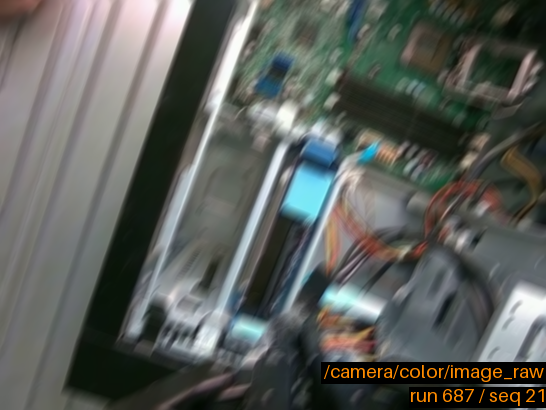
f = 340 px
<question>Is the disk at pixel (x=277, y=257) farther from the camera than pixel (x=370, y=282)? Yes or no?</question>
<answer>no</answer>
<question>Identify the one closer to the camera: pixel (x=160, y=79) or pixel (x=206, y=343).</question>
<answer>Of pixel (x=160, y=79) and pixel (x=206, y=343), the one in front from the camera's view is pixel (x=206, y=343).</answer>
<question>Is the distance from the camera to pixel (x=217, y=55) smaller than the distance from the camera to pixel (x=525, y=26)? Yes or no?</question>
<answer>yes</answer>
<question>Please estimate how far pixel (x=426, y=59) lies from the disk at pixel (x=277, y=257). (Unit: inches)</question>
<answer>The vector from pixel (x=426, y=59) to the disk at pixel (x=277, y=257) has a length of 10.0 inches.</answer>
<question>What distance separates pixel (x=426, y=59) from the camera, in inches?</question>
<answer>From where the picture was taken, pixel (x=426, y=59) is about 12.5 inches away.</answer>
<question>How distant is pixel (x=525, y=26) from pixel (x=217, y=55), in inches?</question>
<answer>distance from pixel (x=217, y=55) to pixel (x=525, y=26) is roughly 12.7 inches</answer>
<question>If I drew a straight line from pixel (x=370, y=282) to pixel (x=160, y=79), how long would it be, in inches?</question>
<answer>A string stretched from pixel (x=370, y=282) to pixel (x=160, y=79) would measure 11.5 inches.</answer>
